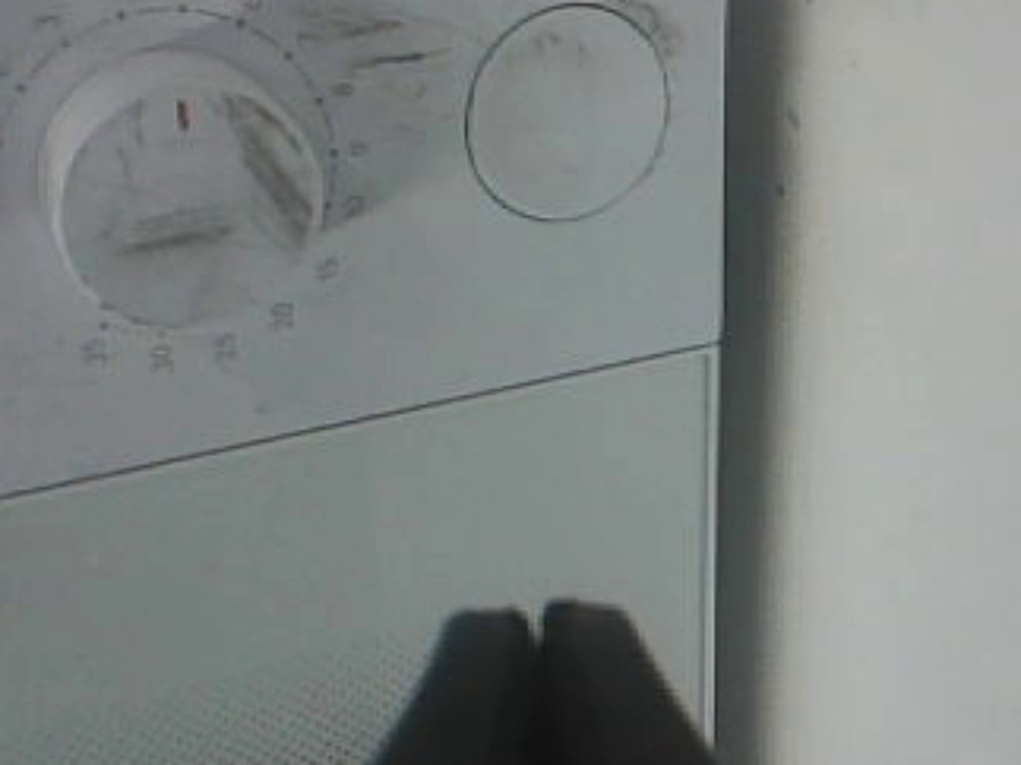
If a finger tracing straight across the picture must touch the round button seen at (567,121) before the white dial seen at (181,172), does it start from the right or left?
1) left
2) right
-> 2
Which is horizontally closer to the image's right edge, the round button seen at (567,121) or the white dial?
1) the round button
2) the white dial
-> 1
